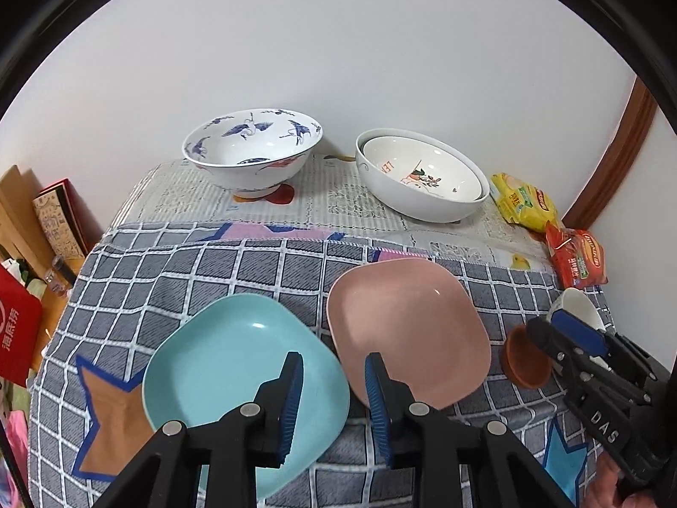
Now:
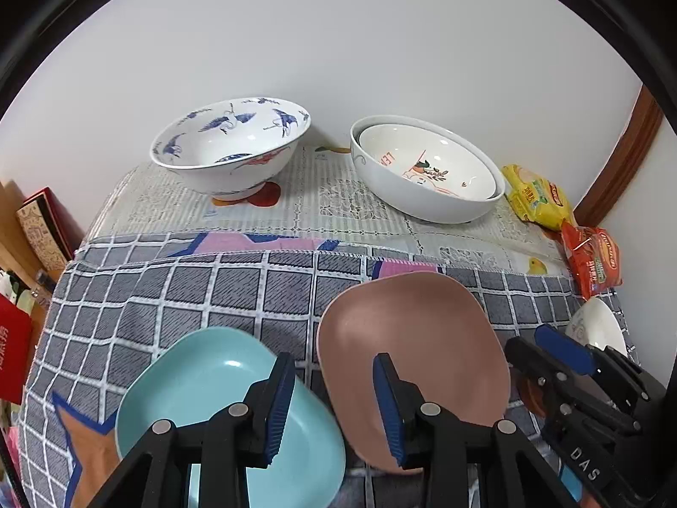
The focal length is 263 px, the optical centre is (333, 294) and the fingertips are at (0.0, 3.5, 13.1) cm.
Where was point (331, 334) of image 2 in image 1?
[338, 307]
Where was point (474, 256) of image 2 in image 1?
[460, 251]
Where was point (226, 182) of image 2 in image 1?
[249, 181]
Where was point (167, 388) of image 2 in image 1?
[195, 348]
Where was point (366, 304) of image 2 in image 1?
[366, 284]
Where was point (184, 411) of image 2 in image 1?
[208, 369]
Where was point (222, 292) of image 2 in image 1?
[247, 269]
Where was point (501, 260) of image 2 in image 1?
[485, 255]
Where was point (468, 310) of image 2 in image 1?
[454, 295]
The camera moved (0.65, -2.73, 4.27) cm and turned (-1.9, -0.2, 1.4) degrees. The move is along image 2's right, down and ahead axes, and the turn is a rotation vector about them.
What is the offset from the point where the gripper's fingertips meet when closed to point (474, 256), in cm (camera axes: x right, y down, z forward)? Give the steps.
Match in image 1: (460, 251)
Lens distortion: too large to triangulate
Depth by eye: about 25.6 cm
Right of the camera: about 15.4 cm
Down from the camera: about -4.1 cm
Offset = (right, down, depth) - fingertips = (15.4, -4.1, 25.6) - (0.0, 3.5, 13.1) = (15.4, -7.6, 12.5) cm
Between the fingers? no
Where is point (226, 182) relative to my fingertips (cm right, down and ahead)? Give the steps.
Match in image 1: (249, 181)
Lens distortion: too large to triangulate
Depth by eye: about 21.7 cm
Right of the camera: about -10.1 cm
Down from the camera: about -10.5 cm
Offset = (right, down, depth) - fingertips = (-10.1, -10.5, 21.7) - (0.0, 3.5, 13.1) = (-10.1, -14.0, 8.6) cm
Between the fingers? no
